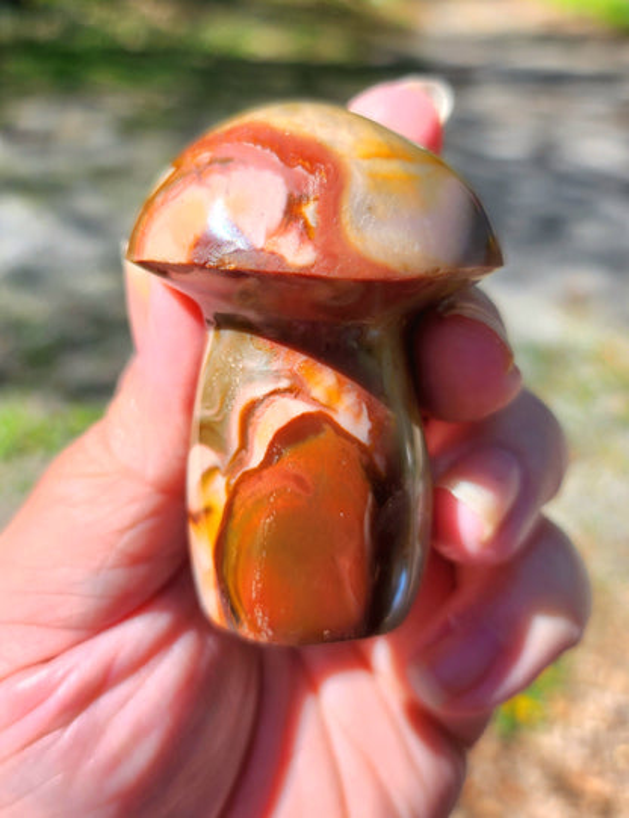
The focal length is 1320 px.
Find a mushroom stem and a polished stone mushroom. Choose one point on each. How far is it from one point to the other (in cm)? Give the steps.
Mushroom stem: pixel (307, 484), depth ≈ 17.1 cm
Polished stone mushroom: pixel (310, 362), depth ≈ 17.2 cm
Gap across the image ≈ 1.6 cm
Depth gap = 17.2 − 17.1 = 0.1 cm
Distance = √(gap across the image² + depth gap²) = √(1.6² + 0.1²) = 1.6 cm
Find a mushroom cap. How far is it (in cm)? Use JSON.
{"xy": [312, 216], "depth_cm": 15.8}
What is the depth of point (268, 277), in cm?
15.8
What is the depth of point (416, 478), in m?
0.180
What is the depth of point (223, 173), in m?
0.162
